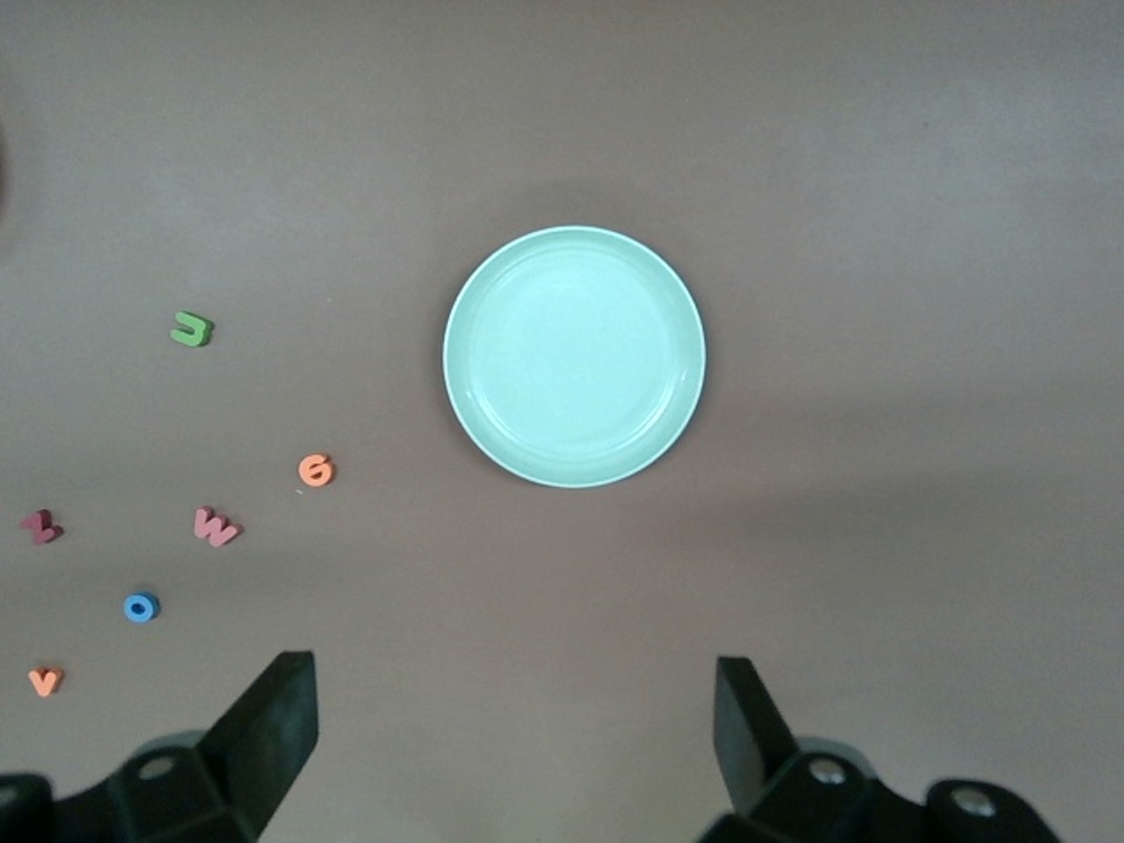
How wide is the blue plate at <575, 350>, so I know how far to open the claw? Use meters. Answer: 0.197 m
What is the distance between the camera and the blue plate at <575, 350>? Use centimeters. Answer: 53.4 cm
